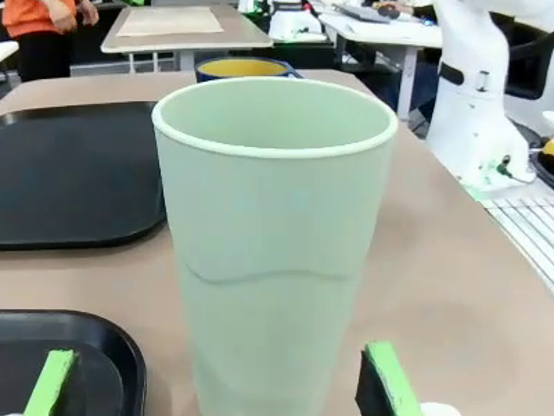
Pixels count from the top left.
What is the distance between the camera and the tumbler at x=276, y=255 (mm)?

159 millimetres

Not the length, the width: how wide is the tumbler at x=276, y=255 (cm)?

7.2 centimetres

